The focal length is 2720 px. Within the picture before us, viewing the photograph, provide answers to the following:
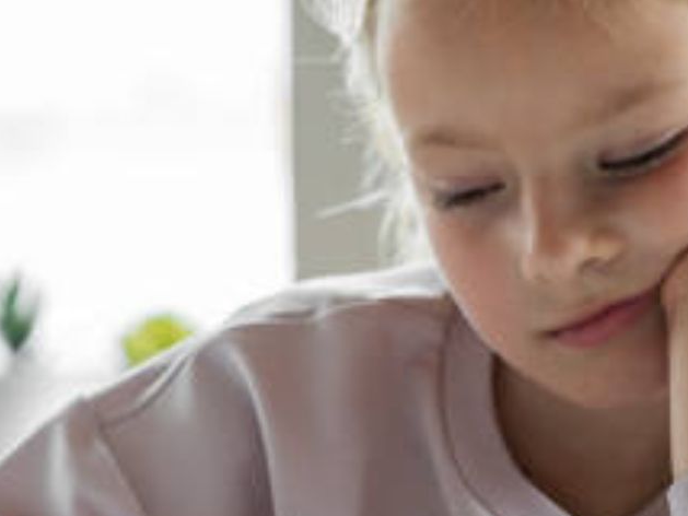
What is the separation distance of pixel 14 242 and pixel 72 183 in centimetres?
8

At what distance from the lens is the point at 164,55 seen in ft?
7.80

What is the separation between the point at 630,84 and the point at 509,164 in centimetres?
6

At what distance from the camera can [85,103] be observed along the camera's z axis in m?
2.41

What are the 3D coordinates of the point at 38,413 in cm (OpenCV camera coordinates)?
(-25, 13, 226)

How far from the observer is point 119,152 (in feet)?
7.90

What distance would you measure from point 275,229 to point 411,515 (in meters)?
1.12

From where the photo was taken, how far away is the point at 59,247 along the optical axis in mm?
2423

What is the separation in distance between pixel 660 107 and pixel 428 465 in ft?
0.78

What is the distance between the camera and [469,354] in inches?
50.8

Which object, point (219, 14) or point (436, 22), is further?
point (219, 14)

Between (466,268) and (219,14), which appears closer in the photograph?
(466,268)

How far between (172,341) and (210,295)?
11.7 inches

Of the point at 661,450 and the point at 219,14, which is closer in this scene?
the point at 661,450

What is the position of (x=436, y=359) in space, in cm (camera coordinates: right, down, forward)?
(4, 5, 130)

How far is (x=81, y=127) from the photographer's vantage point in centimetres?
241

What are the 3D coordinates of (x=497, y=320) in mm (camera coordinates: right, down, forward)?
(64, 26, 1140)

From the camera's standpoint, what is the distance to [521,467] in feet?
4.16

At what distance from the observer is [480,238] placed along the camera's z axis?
3.71 ft

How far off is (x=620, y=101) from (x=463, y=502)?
0.23 m

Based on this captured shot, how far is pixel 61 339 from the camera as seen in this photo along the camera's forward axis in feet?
7.82
